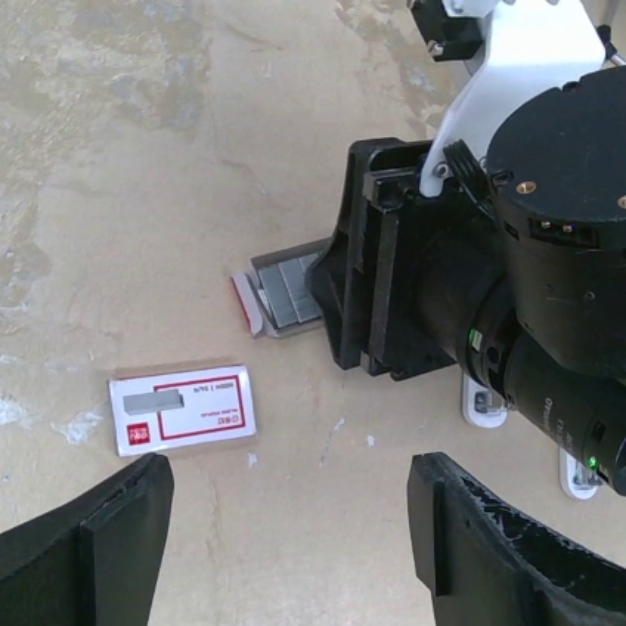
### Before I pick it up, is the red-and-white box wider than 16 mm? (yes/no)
Yes.

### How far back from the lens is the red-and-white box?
312 mm.

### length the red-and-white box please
66 mm.

